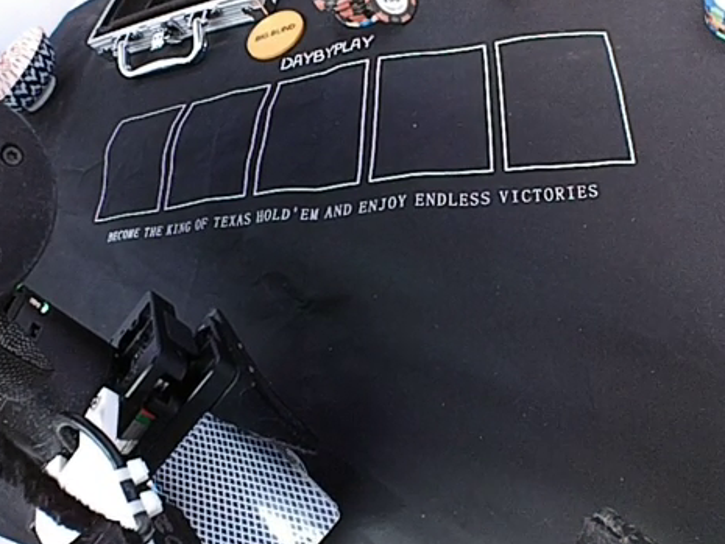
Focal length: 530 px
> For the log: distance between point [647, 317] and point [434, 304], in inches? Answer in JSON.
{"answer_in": 4.1}
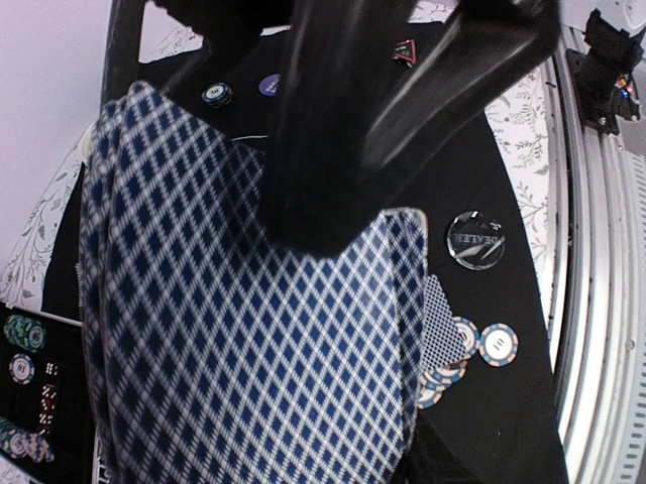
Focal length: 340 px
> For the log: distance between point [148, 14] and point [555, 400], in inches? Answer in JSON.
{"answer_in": 33.7}
